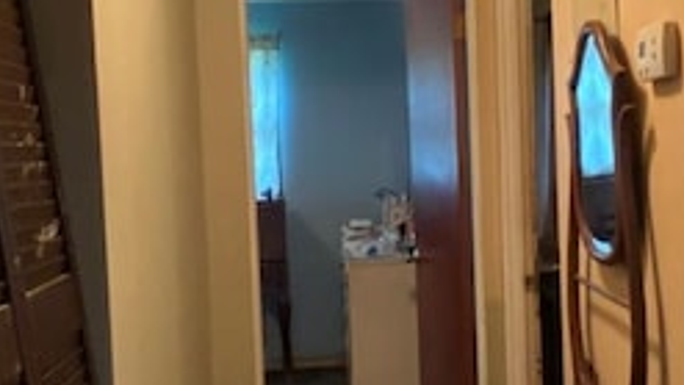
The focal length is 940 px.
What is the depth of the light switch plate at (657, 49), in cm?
164.2
